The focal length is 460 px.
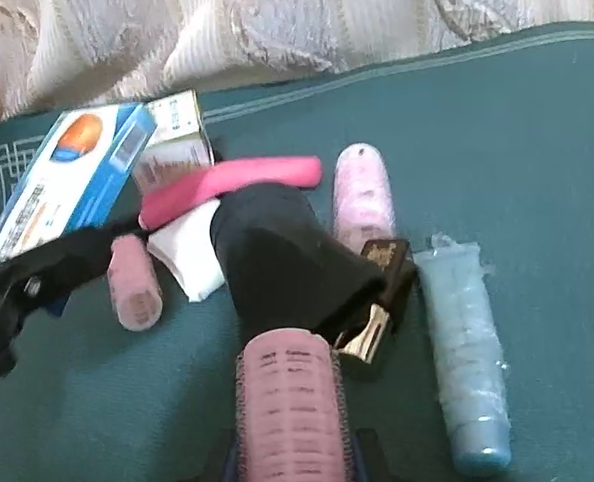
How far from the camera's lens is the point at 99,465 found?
6.90 inches

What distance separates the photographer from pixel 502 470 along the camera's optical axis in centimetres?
11.5

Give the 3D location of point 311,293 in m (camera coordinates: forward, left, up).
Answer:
(0.158, -0.005, -0.018)

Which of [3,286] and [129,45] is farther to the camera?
[129,45]

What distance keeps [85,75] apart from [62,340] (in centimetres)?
29.5

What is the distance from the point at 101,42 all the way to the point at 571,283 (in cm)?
42.5

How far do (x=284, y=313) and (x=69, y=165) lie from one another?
0.321 ft

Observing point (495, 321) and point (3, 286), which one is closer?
point (3, 286)

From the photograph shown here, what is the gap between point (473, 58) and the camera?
34.1cm

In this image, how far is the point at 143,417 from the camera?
18.7 centimetres

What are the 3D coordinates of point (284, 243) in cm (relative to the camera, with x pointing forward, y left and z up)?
(17.3, 0.5, -0.1)

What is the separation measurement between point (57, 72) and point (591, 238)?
0.467 metres

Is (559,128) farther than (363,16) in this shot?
No

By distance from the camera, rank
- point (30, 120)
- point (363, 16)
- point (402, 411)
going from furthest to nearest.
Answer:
point (30, 120)
point (363, 16)
point (402, 411)

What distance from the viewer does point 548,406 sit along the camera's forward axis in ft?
0.411

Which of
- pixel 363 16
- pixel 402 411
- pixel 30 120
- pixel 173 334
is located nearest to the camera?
pixel 402 411

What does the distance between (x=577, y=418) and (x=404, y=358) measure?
0.068m

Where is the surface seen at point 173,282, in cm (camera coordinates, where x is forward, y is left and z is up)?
(25.4, 7.0, -2.2)

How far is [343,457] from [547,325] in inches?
3.72

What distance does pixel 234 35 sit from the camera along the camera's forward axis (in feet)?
1.216

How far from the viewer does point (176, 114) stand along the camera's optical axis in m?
0.277

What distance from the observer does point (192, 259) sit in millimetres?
241
